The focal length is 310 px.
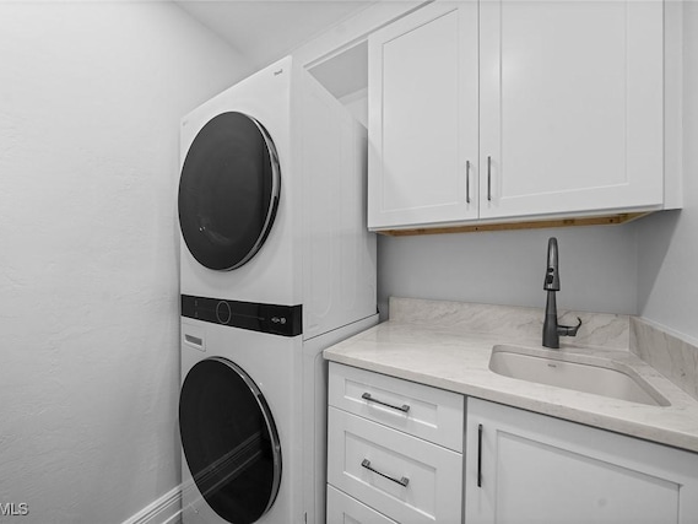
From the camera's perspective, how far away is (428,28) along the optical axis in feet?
4.45

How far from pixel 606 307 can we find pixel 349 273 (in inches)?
43.6

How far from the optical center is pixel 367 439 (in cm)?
113

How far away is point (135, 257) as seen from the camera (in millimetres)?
1383

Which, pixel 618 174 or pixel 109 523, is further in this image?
pixel 109 523

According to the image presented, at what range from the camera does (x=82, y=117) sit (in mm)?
1224

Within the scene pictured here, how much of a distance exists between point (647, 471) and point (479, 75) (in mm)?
1323

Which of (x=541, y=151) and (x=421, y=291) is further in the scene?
(x=421, y=291)

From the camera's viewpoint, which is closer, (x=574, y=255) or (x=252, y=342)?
(x=252, y=342)

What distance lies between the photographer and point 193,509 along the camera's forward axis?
1433 millimetres

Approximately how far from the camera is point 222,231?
1.22 meters

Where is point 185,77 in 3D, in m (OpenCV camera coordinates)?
(-0.86, -0.96, 1.61)

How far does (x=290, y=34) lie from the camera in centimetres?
183

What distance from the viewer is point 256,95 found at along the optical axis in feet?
3.85

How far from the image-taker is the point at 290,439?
1096mm

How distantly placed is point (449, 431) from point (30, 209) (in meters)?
1.62

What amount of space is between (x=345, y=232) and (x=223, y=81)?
1.25m

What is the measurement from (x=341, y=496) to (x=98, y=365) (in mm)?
1114

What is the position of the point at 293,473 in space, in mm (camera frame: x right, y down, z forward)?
(-196, 744, 1100)

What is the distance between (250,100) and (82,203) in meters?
0.79

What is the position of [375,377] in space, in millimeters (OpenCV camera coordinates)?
(94, 412, 1126)
